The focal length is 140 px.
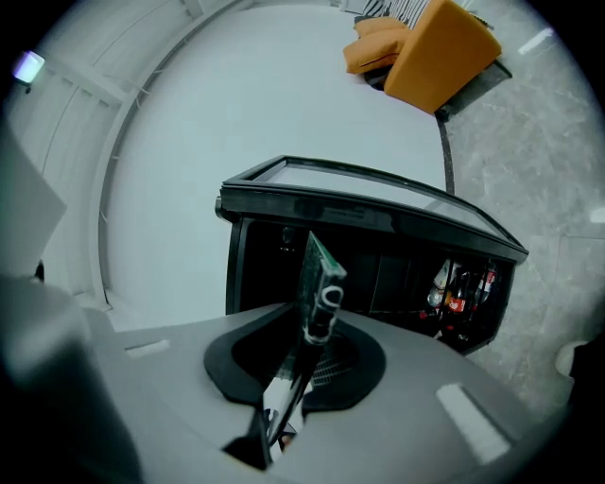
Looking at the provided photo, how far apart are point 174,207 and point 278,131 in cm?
66.9

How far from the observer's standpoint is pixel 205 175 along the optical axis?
23.38 inches

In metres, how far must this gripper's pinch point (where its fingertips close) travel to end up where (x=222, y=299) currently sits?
0.697

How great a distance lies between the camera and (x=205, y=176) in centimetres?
59.4

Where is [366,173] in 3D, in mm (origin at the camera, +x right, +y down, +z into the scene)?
(220, -223, 440)

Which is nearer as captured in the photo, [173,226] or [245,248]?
[245,248]

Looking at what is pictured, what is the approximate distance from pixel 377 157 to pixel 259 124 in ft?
1.932

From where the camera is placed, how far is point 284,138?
0.577 metres

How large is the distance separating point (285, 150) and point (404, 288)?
0.807m

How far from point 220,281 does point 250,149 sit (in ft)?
2.109

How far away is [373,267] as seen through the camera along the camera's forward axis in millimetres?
531

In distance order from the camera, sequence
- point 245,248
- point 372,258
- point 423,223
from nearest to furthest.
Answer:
point 423,223 → point 245,248 → point 372,258

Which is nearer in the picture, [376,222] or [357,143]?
[376,222]

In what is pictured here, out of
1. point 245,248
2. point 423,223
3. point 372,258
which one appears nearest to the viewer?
point 423,223

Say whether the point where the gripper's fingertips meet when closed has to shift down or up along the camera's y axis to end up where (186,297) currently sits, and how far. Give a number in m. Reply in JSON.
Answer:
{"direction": "down", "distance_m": 0.274}

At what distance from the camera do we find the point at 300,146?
579 mm

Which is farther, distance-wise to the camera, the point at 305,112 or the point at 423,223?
the point at 305,112

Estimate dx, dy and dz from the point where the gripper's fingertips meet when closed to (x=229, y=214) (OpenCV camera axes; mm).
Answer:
(-113, -93, 111)

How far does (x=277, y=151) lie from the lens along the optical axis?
0.582 metres

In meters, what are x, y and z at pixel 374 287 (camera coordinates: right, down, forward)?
(0.299, 0.204, 0.533)

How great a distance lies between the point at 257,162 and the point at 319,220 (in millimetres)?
551

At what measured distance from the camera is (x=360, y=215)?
186 millimetres

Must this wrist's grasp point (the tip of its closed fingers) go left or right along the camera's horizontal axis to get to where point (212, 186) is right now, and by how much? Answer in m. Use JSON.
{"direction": "left", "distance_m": 0.425}

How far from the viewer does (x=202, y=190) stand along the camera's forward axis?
1.966 ft

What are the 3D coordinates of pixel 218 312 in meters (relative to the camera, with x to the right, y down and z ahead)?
(-0.431, 0.384, 0.628)

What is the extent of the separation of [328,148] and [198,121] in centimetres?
77.7

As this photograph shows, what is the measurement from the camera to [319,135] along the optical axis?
22.59 inches
